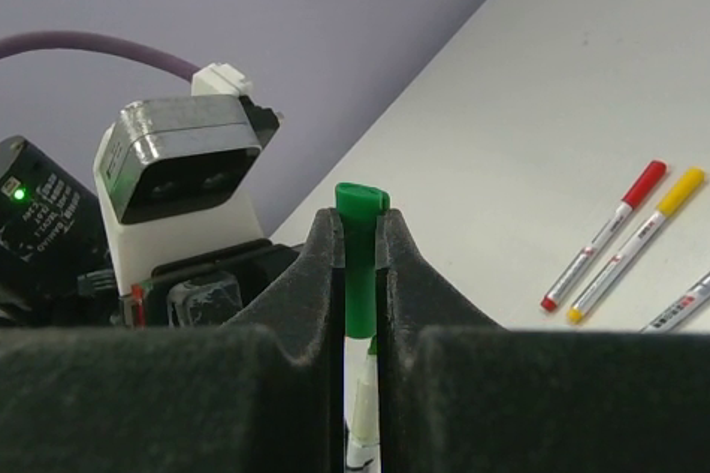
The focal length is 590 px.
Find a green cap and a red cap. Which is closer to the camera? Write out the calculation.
Green cap: pixel (362, 204), depth ≈ 13.6 cm
Red cap: pixel (653, 172), depth ≈ 43.8 cm
Compare the depths: 13.6 < 43.8
Answer: green cap
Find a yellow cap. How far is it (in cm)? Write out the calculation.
Location: (694, 177)
Edge pixels: (662, 212), (700, 170)
Size in pixels = sqrt((700 - 662)^2 + (212 - 170)^2) = 57 px
Physical size ≈ 4.1 cm
Depth = focal length * physical size / size in pixels = 590 * 4.1 / 57 = 42.4 cm
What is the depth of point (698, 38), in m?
0.510
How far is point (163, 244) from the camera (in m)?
0.207
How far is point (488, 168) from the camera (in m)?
0.581
